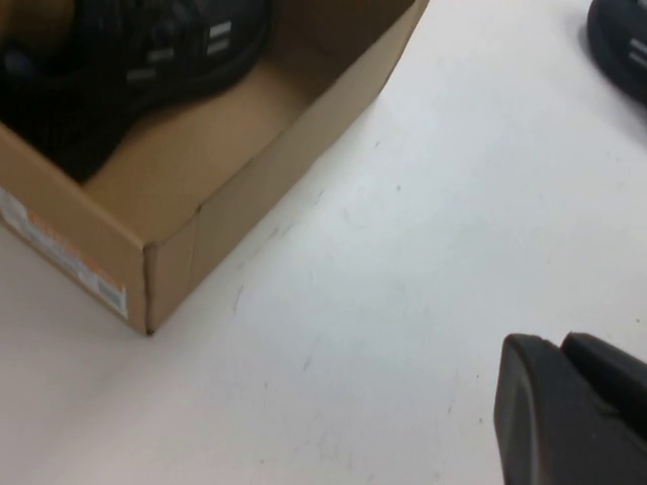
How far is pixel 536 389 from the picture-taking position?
90 mm

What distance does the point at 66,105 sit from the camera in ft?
1.318

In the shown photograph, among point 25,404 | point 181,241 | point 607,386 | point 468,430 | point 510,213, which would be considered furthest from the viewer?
point 510,213

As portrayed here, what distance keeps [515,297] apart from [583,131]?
218 mm

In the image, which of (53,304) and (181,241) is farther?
(53,304)

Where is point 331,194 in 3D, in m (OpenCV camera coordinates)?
(0.009, -0.051, 0.506)

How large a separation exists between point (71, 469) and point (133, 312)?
0.100m

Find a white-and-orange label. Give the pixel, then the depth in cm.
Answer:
[65, 255], 38.7 cm

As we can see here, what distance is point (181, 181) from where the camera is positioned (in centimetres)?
46.9

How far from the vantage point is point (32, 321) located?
406 millimetres

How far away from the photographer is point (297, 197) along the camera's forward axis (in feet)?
1.631

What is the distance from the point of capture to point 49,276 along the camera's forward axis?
1.384 feet

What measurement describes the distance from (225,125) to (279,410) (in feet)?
0.764

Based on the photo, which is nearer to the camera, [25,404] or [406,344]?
[25,404]

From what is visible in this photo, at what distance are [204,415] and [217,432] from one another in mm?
14

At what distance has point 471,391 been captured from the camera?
1.495 feet

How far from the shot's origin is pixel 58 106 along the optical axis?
39.8cm

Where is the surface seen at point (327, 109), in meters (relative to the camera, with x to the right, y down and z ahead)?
(0.005, -0.097, 0.405)
